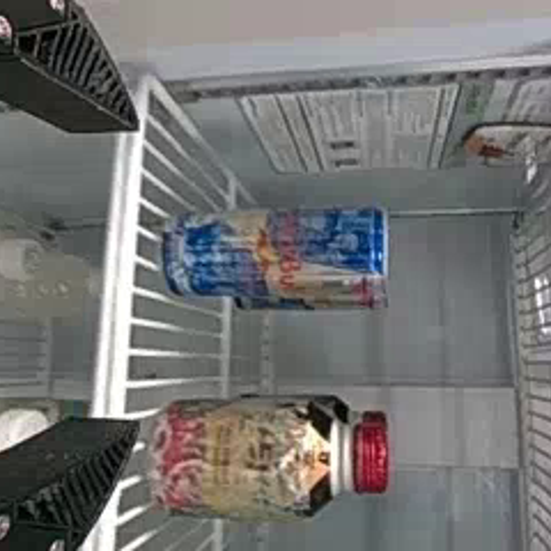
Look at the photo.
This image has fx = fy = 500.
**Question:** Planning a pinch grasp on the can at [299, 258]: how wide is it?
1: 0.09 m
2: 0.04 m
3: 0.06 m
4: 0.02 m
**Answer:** 3

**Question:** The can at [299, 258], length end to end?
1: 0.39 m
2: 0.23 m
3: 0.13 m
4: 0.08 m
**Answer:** 3

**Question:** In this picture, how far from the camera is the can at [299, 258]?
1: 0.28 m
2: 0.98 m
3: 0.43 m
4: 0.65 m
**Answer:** 1

